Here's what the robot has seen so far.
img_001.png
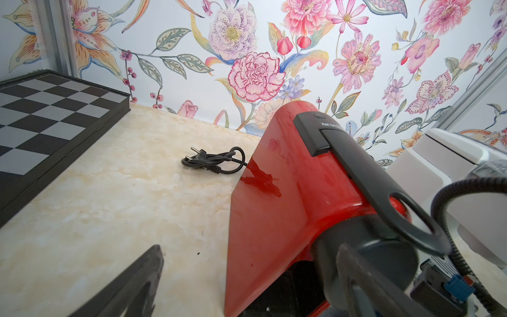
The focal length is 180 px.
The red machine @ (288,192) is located 71 millimeters from the end effector's fingertips.
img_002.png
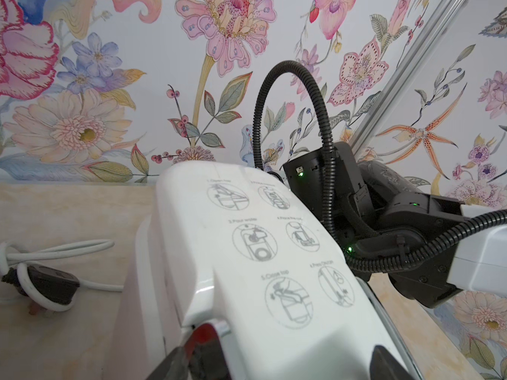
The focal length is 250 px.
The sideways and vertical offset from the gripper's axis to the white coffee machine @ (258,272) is 9 millimeters left and 20 millimeters up.
